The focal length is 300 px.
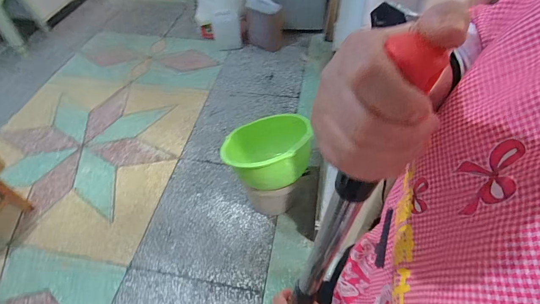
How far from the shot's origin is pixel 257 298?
1249mm

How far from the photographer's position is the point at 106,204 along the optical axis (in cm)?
161.8

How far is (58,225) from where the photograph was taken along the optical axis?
4.849 ft

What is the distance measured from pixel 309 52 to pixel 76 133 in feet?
6.164

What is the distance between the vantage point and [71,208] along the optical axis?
5.060 feet

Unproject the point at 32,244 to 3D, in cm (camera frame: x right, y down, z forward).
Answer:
(-108.2, 41.9, 138.7)

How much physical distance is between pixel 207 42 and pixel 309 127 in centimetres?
176.9

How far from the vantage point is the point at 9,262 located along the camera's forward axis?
134.2 centimetres

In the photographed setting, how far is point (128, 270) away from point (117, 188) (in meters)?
0.495

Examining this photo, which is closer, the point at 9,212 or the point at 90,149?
the point at 9,212

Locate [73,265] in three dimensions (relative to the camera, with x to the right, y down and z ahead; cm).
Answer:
(-87.9, 50.6, 136.2)

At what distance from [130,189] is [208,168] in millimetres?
422

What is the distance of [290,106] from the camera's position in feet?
6.917

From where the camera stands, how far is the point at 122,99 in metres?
2.071

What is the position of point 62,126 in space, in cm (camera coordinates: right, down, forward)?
(-135.6, -16.8, 199.4)

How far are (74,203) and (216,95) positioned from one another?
1111 millimetres

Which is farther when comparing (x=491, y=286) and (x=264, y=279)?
(x=264, y=279)

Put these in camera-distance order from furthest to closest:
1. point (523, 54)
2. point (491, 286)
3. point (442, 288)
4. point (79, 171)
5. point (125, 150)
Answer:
1. point (125, 150)
2. point (79, 171)
3. point (523, 54)
4. point (442, 288)
5. point (491, 286)

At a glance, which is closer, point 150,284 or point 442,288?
point 442,288

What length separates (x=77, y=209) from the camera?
1550 millimetres

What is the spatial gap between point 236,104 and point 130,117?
705mm

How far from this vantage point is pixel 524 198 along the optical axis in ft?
0.540

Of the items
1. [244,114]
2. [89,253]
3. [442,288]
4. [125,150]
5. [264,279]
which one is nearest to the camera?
[442,288]
